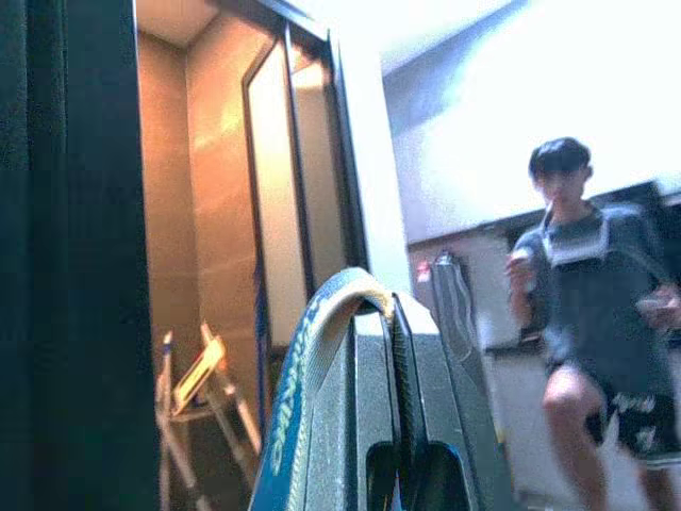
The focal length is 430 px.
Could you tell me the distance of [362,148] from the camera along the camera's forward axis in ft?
4.53

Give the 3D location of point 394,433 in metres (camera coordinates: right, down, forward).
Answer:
(0.009, 0.029, 0.068)

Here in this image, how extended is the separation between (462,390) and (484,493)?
0.02 meters

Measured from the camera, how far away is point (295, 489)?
0.215ft

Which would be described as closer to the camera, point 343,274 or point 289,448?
point 289,448

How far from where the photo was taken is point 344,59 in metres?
1.41

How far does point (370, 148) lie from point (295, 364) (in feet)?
4.50

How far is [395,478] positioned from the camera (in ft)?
0.23

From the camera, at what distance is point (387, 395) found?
0.07 metres

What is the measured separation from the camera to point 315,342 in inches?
3.65

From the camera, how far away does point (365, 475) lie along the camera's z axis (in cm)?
6.2

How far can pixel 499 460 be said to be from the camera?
67mm

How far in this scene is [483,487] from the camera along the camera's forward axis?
0.207 feet

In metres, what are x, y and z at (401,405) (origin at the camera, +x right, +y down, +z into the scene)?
(0.011, 0.027, 0.075)

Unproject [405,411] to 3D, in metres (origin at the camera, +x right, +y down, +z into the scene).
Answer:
(0.011, 0.028, 0.073)

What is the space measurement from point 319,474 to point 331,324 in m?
0.04

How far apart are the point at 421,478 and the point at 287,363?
0.04 metres

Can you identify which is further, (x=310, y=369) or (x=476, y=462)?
(x=310, y=369)

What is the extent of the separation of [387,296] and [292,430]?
3.6 cm
